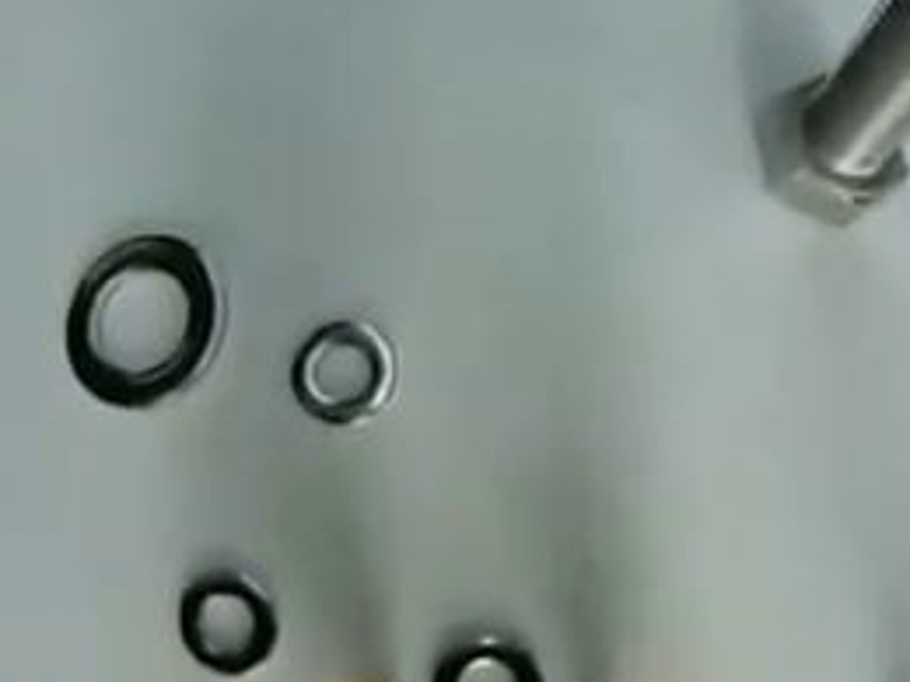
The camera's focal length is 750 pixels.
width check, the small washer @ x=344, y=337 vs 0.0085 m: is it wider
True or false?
True.
